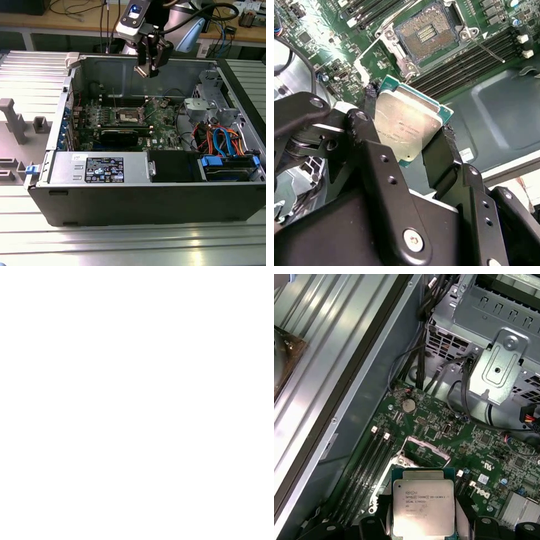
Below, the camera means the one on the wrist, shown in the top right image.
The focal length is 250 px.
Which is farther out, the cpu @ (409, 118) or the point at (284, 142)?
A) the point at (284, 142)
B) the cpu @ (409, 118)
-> B)
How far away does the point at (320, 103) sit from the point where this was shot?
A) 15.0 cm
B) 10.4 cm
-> B)
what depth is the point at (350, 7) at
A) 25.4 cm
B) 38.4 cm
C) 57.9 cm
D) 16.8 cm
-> A)
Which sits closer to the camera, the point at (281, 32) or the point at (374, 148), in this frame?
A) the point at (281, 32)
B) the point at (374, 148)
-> B)
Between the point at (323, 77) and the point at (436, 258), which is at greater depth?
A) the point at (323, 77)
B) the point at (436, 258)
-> A)
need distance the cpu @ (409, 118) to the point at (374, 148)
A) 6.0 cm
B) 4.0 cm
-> A)
